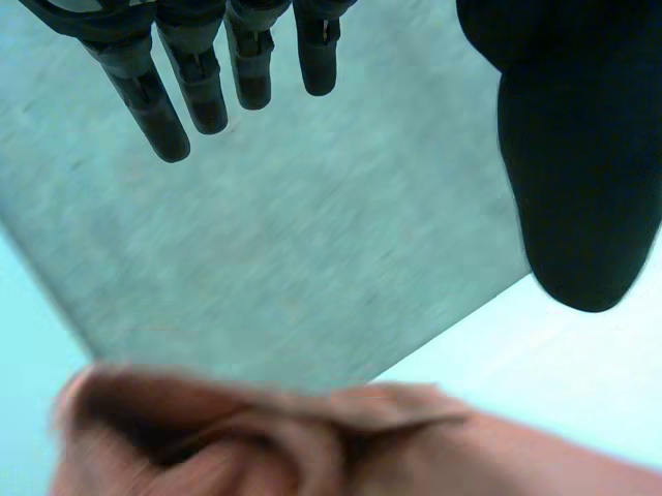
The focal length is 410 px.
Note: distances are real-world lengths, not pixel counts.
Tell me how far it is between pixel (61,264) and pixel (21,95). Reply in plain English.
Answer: The distance separating pixel (61,264) and pixel (21,95) is roughly 226 mm.
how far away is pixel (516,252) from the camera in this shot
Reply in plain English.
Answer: Pixel (516,252) is at a depth of 611 mm.
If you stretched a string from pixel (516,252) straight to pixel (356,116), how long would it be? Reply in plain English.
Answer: The estimated distance from pixel (356,116) to pixel (516,252) is 314 mm.
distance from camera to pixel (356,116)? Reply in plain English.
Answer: Seen from the camera, pixel (356,116) lies at a depth of 580 mm.
